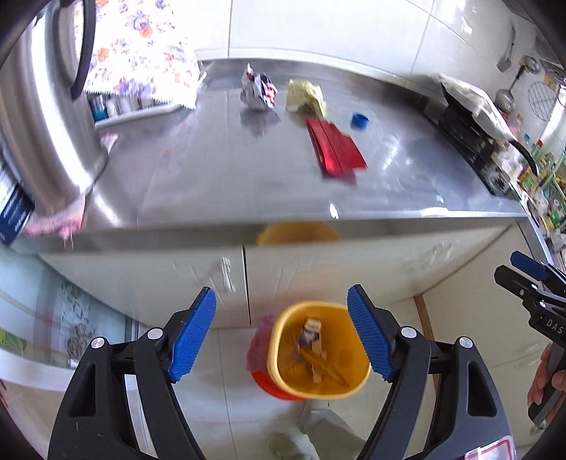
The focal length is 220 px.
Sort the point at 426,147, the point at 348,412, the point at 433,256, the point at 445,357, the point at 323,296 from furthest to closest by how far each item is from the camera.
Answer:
1. the point at 348,412
2. the point at 323,296
3. the point at 433,256
4. the point at 426,147
5. the point at 445,357

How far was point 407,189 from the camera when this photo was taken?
0.846ft

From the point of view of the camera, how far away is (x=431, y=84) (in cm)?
50.5

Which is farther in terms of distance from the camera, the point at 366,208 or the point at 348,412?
the point at 348,412

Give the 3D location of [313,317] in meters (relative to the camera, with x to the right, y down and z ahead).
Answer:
(0.082, 0.213, 0.508)

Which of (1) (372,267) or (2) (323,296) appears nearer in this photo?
(1) (372,267)

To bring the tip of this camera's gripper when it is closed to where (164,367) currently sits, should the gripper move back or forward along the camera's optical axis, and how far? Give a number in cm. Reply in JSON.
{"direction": "back", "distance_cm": 7.5}

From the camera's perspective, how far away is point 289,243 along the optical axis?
23.9 cm

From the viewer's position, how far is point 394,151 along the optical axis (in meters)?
0.31

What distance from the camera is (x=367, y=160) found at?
0.28 metres

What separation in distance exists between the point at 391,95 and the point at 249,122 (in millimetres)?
572

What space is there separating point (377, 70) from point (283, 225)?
2.126ft

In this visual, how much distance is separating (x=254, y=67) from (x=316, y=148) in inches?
16.21

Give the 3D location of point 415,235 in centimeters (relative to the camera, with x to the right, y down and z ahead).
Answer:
(20.3, 0.6, 28.4)

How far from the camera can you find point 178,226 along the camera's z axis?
18.8 cm

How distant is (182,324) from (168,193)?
168 millimetres

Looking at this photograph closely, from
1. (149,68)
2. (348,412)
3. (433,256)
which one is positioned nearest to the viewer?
(149,68)

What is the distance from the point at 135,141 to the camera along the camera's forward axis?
257 millimetres

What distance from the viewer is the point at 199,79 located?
0.39 metres

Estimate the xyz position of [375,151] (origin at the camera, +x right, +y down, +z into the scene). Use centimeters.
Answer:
(14.7, -12.6, 30.0)

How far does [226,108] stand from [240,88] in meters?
0.12

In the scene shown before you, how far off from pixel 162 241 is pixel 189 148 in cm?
13.0

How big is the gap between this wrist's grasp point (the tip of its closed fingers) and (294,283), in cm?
29.3

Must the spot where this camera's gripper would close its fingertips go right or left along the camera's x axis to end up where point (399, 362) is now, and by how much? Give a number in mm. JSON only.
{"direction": "right", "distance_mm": 43}

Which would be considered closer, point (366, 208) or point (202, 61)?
point (366, 208)

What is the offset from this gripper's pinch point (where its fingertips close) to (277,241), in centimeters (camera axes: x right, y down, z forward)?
(-0.3, -2.5, 10.2)

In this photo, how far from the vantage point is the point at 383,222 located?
23.4 cm
